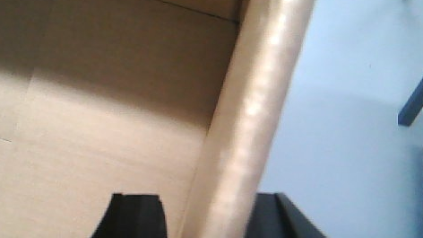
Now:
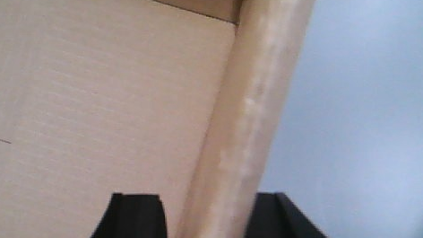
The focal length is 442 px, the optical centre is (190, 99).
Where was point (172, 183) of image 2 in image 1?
[175, 182]
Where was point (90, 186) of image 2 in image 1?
[95, 185]
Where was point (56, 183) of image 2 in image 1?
[61, 182]
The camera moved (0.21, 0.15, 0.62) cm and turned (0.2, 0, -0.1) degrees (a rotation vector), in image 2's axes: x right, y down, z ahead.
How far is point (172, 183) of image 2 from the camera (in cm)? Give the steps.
In image 1: (175, 182)
Lens distortion: small
With the camera's turn undone = (175, 182) rotated by (-0.2, 0, 0.1) degrees = (175, 184)
Parallax in x = 175 - 172 = 3 px, too small to triangulate
Depth ≈ 29.4 cm
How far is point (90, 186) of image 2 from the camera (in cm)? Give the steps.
In image 1: (95, 185)
Lens distortion: small
With the camera's turn undone = (95, 185) rotated by (-0.2, 0, 0.1) degrees = (95, 186)
Parallax in x = 95 - 90 = 5 px, too small to triangulate
Depth ≈ 29.3 cm
